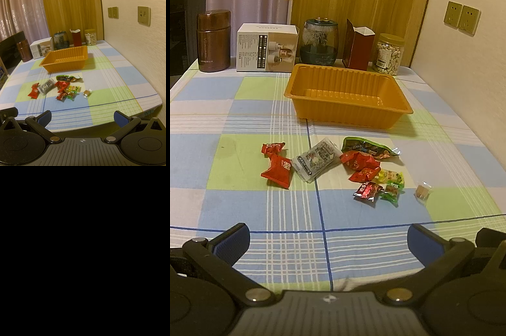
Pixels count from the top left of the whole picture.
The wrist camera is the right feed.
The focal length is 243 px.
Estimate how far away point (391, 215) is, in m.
0.353
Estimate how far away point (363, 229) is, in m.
0.329
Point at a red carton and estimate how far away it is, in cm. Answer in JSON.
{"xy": [358, 47], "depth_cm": 70.5}
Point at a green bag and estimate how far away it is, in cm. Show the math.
Location: (368, 148)
Edge pixels: (342, 143), (398, 155)
Size in pixels = √((398 - 342)² + (155 - 143)²) = 57 px
Actual size ≈ 10.5 cm
Depth = focal length · actual size / size in pixels = 243 · 10.5 / 57 = 44.8 cm
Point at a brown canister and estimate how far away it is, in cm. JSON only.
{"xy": [213, 41], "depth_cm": 59.5}
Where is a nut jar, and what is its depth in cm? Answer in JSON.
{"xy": [389, 54], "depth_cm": 74.8}
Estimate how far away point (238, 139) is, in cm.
43.7
